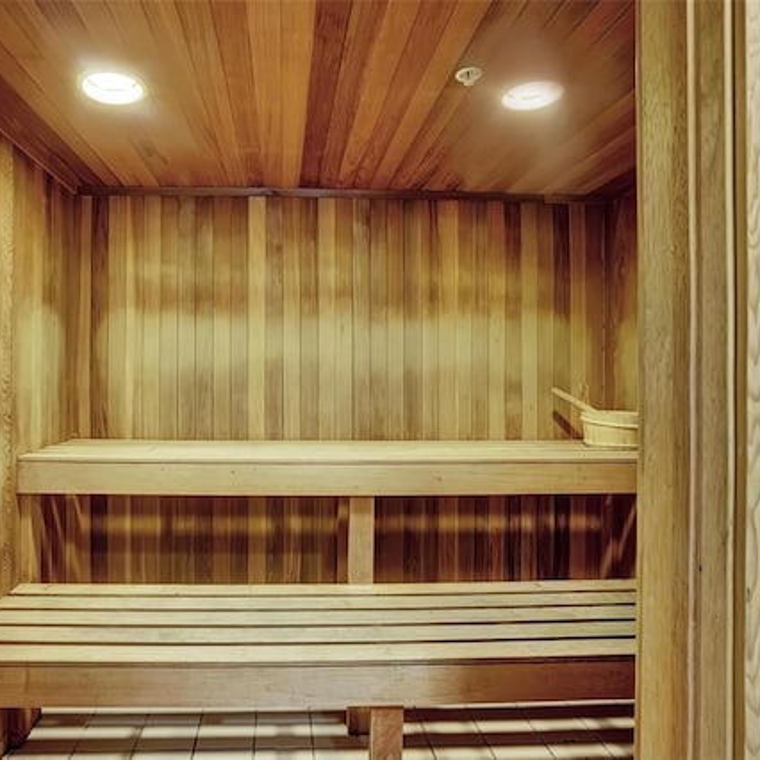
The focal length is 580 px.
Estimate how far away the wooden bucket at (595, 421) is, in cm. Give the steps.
Opposite edges: (551, 391), (639, 418)
Real size ≈ 37.4 cm
Size in pixels = √((639 - 551)² + (418 - 391)²) = 92 px
Distance from the camera = focal length × real size / size in pixels = 580 × 37.4 / 92 = 235.8 cm
